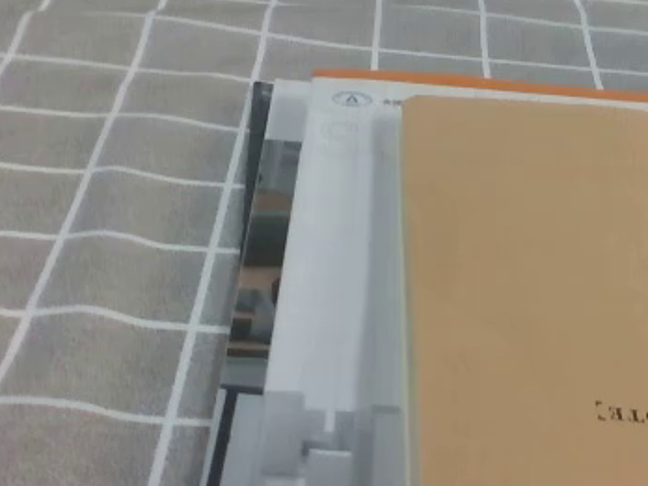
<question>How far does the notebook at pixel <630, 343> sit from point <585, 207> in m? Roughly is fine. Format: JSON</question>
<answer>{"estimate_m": 0.06}</answer>
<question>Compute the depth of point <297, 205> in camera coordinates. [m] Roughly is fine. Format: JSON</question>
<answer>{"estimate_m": 0.36}</answer>
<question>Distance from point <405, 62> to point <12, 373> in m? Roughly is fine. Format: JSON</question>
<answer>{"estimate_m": 0.23}</answer>
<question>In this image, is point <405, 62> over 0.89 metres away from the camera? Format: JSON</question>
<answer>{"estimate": false}</answer>
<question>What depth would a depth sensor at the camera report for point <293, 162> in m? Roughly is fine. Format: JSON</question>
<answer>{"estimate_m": 0.40}</answer>
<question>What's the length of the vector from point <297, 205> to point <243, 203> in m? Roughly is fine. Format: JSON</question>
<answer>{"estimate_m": 0.03}</answer>
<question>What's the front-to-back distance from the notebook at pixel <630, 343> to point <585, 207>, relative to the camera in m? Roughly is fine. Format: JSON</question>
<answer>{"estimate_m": 0.05}</answer>
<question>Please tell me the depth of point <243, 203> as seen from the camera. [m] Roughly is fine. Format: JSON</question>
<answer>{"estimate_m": 0.39}</answer>
